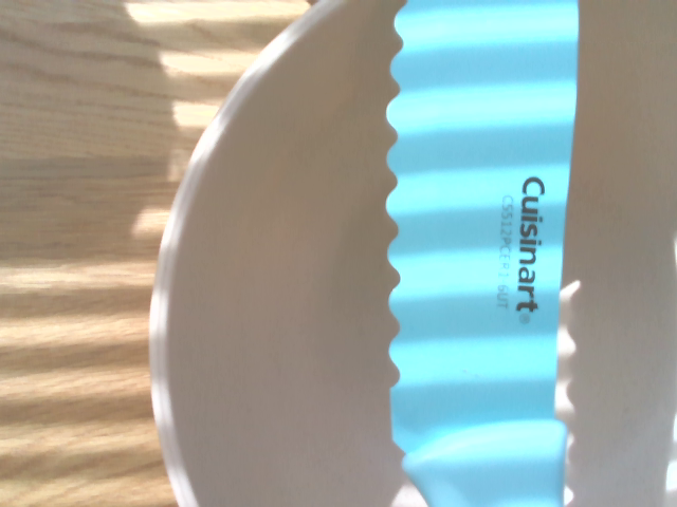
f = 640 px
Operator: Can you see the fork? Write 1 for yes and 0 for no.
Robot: 0
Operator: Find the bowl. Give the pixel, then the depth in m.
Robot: 295,318, 0.207 m
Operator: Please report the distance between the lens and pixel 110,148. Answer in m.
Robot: 0.243 m
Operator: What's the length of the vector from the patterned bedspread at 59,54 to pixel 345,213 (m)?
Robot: I don't see any patterned bedspread in this image.
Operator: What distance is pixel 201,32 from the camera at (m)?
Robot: 0.246 m
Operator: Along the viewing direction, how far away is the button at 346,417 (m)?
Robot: I can't find the button in this picture.
